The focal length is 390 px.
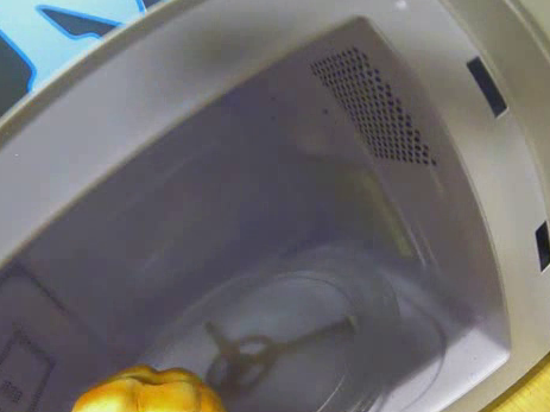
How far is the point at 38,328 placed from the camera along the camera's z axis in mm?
274

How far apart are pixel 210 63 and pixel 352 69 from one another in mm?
75

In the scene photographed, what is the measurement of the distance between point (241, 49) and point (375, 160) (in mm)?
112

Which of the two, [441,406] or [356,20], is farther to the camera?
[441,406]

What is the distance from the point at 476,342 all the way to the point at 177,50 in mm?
196

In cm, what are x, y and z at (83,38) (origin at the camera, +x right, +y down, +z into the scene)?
(-19.3, -23.4, 37.2)

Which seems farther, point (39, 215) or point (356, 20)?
point (356, 20)

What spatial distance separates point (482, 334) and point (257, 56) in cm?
17.7

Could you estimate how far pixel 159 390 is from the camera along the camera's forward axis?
0.113 metres

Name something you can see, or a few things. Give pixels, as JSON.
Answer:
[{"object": "glass turntable", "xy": [335, 352]}, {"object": "white microwave", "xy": [549, 114]}]

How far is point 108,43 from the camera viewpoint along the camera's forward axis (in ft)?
0.284

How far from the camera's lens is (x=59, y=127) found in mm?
87

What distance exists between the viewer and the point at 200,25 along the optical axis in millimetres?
92

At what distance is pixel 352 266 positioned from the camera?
0.292 meters

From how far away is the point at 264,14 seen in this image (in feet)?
0.314

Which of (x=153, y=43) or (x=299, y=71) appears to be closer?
(x=153, y=43)

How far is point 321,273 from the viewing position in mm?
303

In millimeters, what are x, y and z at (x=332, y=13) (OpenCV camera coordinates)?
(21, -64, 100)
